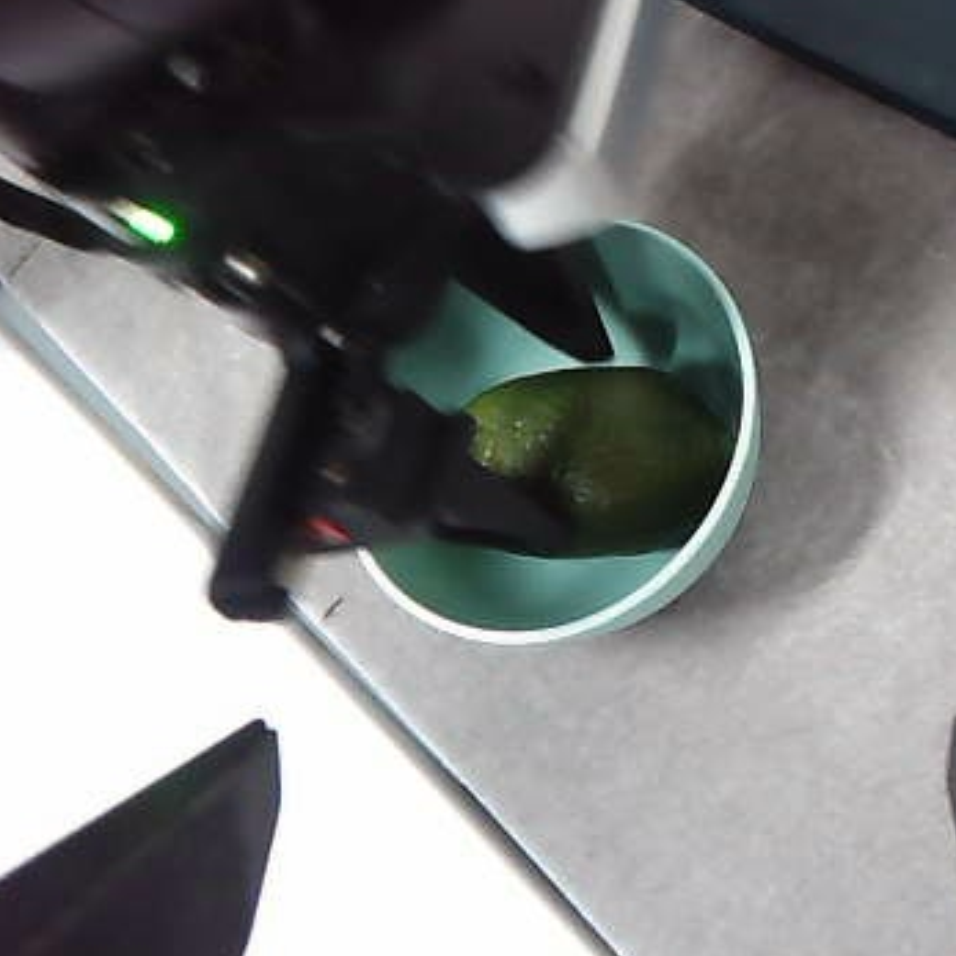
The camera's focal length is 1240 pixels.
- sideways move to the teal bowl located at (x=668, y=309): right: 1.5 centimetres
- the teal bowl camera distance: 35.1 centimetres
